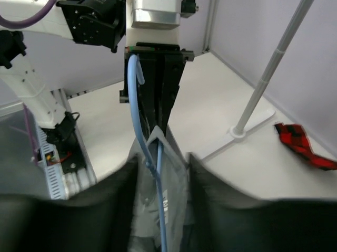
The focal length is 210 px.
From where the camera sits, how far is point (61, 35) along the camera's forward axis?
30.9cm

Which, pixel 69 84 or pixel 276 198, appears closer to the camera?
pixel 276 198

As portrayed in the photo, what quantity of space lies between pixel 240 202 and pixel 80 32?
1.038 ft

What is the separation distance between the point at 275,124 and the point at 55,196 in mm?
760

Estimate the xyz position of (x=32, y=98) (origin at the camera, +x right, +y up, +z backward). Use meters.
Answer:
(-0.317, 0.068, -0.478)

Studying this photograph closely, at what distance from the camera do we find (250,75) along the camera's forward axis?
897 mm

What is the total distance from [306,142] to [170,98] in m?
0.66

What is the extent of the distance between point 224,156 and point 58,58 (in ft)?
2.28

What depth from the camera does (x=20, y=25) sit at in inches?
12.22

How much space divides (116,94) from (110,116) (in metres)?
0.12

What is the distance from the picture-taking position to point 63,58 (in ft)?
2.53

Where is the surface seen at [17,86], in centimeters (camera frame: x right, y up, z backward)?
(-33.1, 9.0, -44.6)

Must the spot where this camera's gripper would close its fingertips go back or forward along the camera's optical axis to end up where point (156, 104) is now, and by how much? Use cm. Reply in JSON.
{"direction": "forward", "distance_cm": 9.8}

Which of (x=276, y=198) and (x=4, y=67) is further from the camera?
(x=276, y=198)

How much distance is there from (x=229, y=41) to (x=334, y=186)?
0.69 meters

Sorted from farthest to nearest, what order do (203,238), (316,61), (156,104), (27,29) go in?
(316,61) → (27,29) → (156,104) → (203,238)

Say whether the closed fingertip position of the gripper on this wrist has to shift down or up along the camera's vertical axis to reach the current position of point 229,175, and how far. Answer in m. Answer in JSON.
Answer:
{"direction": "down", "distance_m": 0.126}

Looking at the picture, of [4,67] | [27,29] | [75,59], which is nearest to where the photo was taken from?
[27,29]

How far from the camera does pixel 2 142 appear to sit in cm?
68.8

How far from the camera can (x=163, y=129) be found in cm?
25.0

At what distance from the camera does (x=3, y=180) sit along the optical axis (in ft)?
1.99

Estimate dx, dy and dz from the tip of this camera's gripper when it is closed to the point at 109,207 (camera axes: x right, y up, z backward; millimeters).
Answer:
(-14, -4, 86)

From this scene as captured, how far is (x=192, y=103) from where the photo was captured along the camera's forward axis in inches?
31.96

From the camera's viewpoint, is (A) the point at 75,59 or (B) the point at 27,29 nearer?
(B) the point at 27,29

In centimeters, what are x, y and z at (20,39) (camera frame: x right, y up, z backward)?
(-30.0, 18.0, -41.3)

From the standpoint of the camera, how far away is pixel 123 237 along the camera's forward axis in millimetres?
83

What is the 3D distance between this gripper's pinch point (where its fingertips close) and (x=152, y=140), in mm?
80
